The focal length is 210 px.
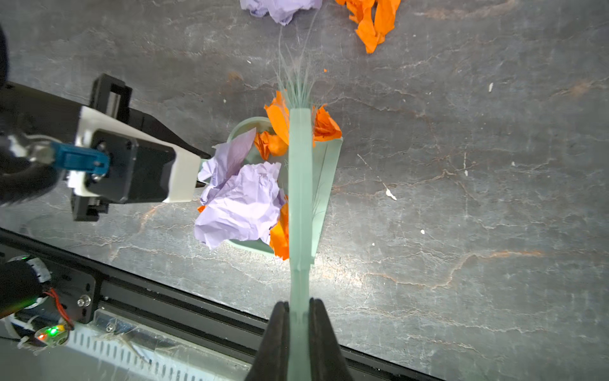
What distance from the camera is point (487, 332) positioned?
247 millimetres

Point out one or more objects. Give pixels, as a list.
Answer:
- mint-green brush (300, 181)

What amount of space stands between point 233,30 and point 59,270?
15.26 inches

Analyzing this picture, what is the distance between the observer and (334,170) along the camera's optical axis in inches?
10.08

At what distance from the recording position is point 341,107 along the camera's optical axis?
251 mm

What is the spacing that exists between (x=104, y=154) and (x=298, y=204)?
0.099 meters

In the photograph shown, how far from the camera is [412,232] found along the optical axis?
250 mm

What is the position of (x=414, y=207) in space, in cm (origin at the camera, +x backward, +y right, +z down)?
(-24.8, 13.6, 1.9)

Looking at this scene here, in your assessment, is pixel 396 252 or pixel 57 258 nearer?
pixel 396 252

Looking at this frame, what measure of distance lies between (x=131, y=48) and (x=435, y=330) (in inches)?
19.80

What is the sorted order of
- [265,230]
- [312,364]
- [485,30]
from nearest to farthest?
1. [312,364]
2. [265,230]
3. [485,30]

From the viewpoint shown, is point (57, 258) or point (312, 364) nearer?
point (312, 364)

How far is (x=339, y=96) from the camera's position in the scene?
0.821ft

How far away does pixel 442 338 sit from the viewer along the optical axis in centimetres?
25.3

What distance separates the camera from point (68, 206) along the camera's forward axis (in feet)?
0.993

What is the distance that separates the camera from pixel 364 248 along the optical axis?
25.7cm

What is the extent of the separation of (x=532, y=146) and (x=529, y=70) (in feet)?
0.246

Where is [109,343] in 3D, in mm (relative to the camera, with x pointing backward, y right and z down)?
(-303, -269, 205)
